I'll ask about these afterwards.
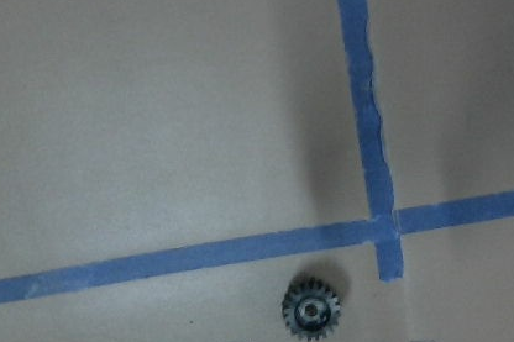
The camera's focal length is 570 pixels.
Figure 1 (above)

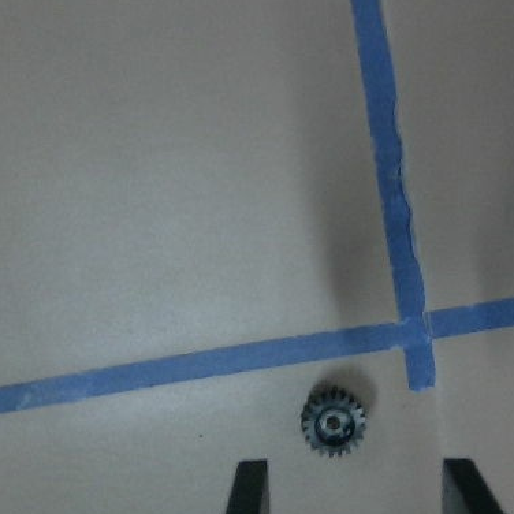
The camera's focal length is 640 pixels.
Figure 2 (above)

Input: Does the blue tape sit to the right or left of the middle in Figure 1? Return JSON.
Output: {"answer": "right"}
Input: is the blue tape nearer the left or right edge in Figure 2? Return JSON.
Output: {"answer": "right"}
